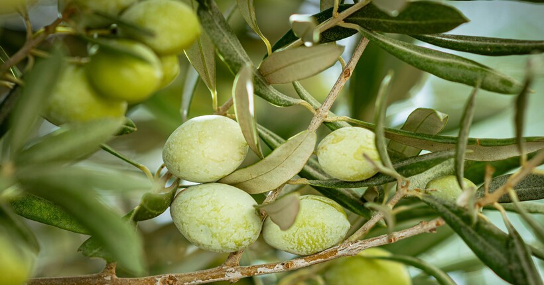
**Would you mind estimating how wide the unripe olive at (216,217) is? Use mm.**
The estimated width of the unripe olive at (216,217) is 18 mm.

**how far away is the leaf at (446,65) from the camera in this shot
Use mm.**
The estimated depth of the leaf at (446,65) from the camera is 203 mm.

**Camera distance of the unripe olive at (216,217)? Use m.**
The unripe olive at (216,217) appears at a camera distance of 0.200 m.

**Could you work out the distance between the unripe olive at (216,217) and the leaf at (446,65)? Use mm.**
The Euclidean distance from the unripe olive at (216,217) to the leaf at (446,65) measures 73 mm.

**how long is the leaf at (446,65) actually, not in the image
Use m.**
The real-world length of the leaf at (446,65) comes to approximately 0.046 m.

